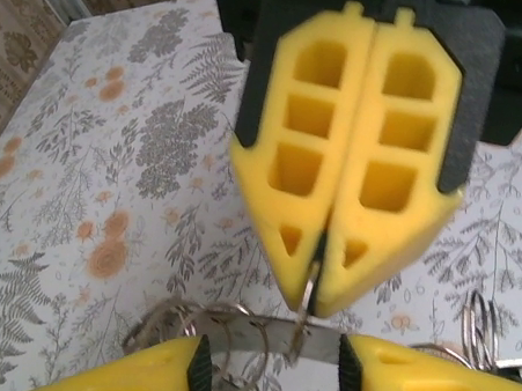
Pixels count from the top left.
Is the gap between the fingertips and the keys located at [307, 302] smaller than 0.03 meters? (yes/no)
yes
